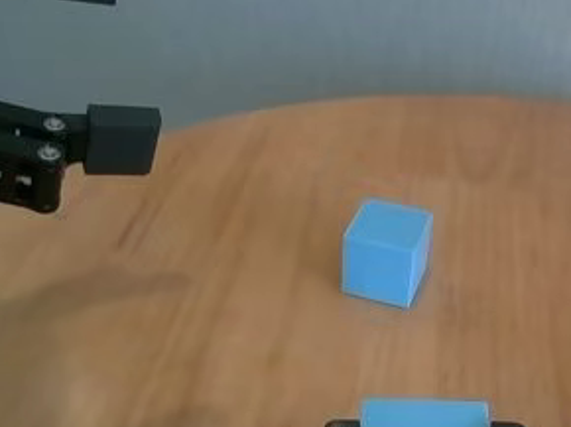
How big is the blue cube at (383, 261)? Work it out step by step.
Physical span ~ 4.1 cm
Edges: (376, 299), (394, 204)
Apparent span = sqrt((394 - 376)**2 + (299 - 204)**2) = 97 px
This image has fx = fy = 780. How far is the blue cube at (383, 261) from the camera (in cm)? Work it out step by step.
Distance from the camera = focal length * physical span / apparent span = 780 * 4.1 / 97 = 33.0 cm
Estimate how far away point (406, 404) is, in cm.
17.8
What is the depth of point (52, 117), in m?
0.187
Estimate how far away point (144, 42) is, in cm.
76.1
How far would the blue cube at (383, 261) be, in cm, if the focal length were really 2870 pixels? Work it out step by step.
Distance from the camera = focal length * physical span / apparent span = 2870 * 4.1 / 97 = 121.3 cm
